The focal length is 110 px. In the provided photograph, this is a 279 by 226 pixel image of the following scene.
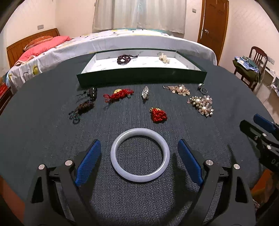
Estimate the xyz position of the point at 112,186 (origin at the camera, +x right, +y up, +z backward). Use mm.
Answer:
(-30, -81, -92)

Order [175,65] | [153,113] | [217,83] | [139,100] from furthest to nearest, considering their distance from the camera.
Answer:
[175,65]
[217,83]
[139,100]
[153,113]

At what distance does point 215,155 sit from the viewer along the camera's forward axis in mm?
116

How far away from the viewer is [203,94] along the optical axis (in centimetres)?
22.0

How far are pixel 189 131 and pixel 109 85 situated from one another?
0.186 m

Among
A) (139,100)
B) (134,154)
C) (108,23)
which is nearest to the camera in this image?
(134,154)

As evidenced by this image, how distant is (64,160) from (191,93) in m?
0.264

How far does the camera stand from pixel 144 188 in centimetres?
9.3

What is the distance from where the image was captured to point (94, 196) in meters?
0.082

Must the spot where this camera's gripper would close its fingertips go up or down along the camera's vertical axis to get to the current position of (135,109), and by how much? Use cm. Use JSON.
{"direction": "up", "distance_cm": 3.9}

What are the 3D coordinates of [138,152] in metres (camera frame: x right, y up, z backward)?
(-0.002, -0.049, -0.124)

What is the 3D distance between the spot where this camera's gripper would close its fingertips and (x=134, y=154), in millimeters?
20

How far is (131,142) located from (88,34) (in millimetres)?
2007

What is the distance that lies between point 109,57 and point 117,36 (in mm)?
298

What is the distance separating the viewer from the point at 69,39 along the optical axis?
110.6 centimetres

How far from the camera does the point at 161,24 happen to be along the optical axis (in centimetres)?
138.9

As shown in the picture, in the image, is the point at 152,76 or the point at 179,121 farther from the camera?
the point at 152,76

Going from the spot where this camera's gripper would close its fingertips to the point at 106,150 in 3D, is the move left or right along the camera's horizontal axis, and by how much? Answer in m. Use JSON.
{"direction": "left", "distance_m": 0.041}

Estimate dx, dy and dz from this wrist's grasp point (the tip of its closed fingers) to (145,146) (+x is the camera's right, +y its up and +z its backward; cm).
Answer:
(0.8, -0.8, 0.0)

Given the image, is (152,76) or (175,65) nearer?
(152,76)

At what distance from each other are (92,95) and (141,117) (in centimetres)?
10.2

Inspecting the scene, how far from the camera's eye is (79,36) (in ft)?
4.489

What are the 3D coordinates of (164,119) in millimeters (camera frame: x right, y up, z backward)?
(38, -11, -163)

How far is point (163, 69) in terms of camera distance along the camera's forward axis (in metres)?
0.223

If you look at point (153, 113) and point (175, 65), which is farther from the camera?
point (175, 65)

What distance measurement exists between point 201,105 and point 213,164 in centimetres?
13.9

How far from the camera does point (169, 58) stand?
15.36 inches
